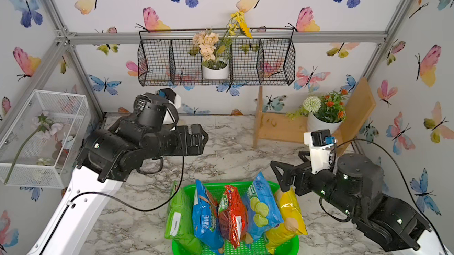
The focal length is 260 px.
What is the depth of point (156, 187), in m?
0.992
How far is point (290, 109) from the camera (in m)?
1.184
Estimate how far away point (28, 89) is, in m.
0.757
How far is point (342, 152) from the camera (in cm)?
105.5
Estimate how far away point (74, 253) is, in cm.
40.0
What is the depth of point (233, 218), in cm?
69.3
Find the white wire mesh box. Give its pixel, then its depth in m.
(43, 149), 0.727 m
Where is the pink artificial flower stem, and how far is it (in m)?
(42, 125), 0.756 m
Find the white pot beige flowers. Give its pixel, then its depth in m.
(215, 62), 0.914 m
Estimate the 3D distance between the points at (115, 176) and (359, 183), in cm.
41.0
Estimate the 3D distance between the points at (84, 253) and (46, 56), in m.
0.667
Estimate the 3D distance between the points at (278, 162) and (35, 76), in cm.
76.7
